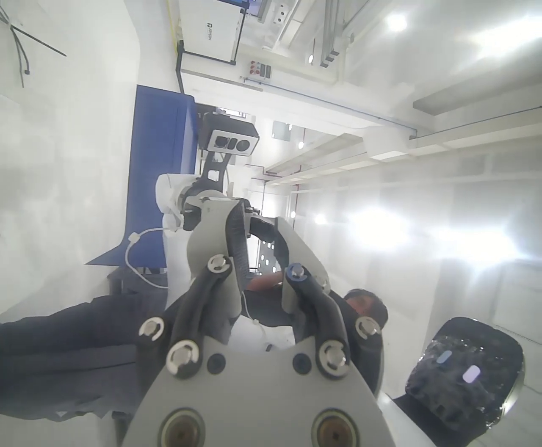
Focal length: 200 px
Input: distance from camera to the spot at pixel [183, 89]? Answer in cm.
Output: It's about 410.8 centimeters away.
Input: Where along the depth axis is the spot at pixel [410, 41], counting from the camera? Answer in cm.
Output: About 342.7 centimeters from the camera.
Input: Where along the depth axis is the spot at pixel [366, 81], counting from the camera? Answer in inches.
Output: Around 179.2 inches.
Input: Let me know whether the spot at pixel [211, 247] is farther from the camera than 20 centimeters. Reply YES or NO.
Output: NO.
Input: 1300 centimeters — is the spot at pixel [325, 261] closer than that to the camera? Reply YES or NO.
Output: YES.
